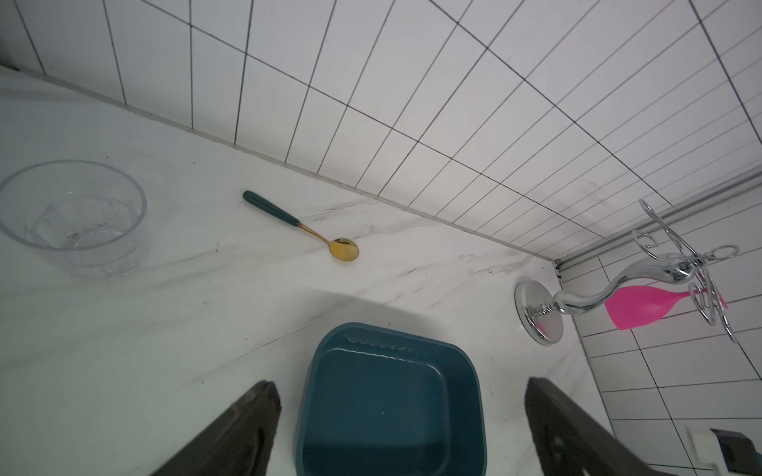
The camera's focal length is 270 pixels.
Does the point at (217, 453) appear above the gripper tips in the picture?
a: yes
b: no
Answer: b
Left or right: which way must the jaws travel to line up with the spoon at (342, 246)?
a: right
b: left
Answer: b
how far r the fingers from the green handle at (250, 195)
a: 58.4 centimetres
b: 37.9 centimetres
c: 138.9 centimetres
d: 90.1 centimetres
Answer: b
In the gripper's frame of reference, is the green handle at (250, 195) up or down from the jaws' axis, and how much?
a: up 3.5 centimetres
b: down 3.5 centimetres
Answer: b
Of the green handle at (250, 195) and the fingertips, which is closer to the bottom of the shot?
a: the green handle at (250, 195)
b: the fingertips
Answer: b
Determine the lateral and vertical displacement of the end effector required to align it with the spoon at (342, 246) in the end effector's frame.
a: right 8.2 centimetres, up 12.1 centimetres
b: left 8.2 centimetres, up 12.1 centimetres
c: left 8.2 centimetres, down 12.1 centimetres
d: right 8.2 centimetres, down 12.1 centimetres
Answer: c
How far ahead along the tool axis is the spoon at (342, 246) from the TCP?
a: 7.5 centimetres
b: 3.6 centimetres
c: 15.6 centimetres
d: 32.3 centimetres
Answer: d
